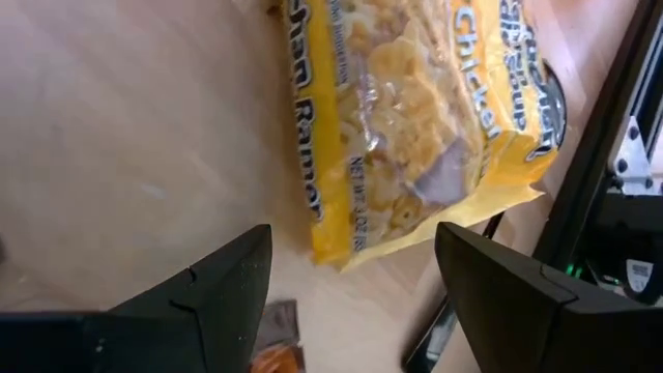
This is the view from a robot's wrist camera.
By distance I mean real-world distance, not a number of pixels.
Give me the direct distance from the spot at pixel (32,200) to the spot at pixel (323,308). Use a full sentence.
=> The real-world distance between the spot at pixel (32,200) and the spot at pixel (323,308) is approximately 10 cm.
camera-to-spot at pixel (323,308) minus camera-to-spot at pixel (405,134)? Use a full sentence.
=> Along the optical axis, the spot at pixel (323,308) is offset behind the spot at pixel (405,134) by 3 cm.
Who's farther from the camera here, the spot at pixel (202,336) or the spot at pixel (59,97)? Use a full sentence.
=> Between the spot at pixel (202,336) and the spot at pixel (59,97), the object deeper in the scene is the spot at pixel (59,97).
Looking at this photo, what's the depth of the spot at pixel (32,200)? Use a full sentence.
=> The spot at pixel (32,200) sits 8 cm from the camera.
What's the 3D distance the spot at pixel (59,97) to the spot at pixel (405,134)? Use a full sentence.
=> As the crow flies, the spot at pixel (59,97) to the spot at pixel (405,134) is 9 cm.
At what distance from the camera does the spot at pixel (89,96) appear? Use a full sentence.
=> The spot at pixel (89,96) lies at roughly 9 cm from the camera.
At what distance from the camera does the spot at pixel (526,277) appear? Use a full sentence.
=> The range from the camera to the spot at pixel (526,277) is 7 cm.
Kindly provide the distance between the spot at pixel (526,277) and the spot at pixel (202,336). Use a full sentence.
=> The spot at pixel (202,336) lies at a distance from the spot at pixel (526,277) of about 7 cm.
